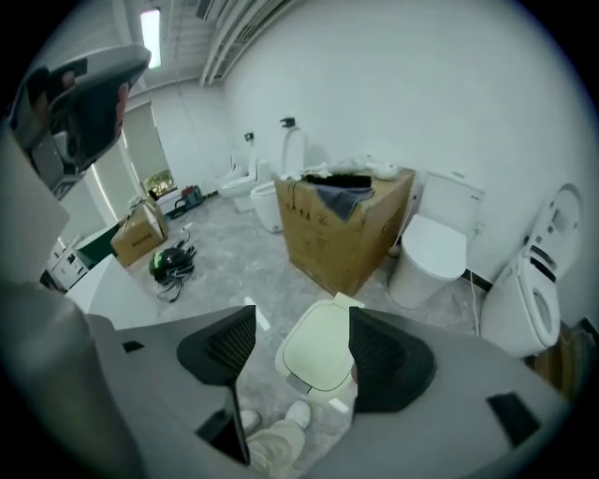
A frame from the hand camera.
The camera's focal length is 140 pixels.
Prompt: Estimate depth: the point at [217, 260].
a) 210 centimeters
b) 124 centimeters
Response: b

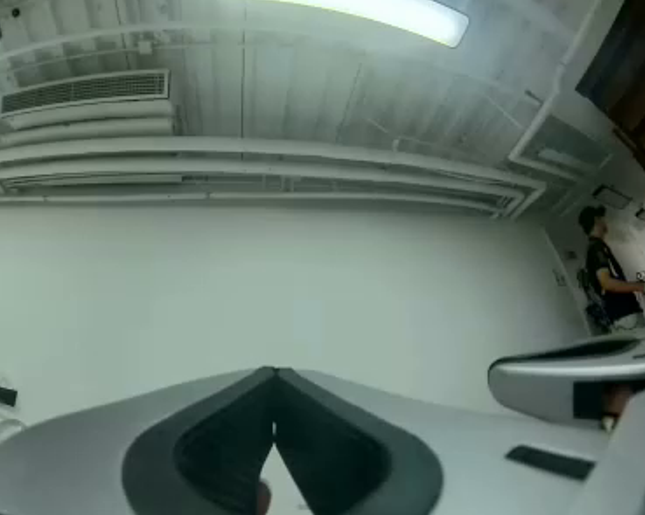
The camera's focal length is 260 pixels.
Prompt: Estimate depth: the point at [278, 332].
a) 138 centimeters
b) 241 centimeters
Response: a

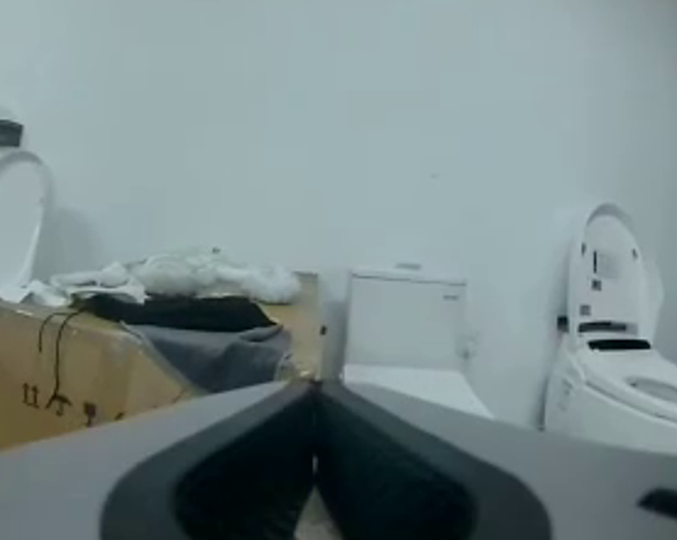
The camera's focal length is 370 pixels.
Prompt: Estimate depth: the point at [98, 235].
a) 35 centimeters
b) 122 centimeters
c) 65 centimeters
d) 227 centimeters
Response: b

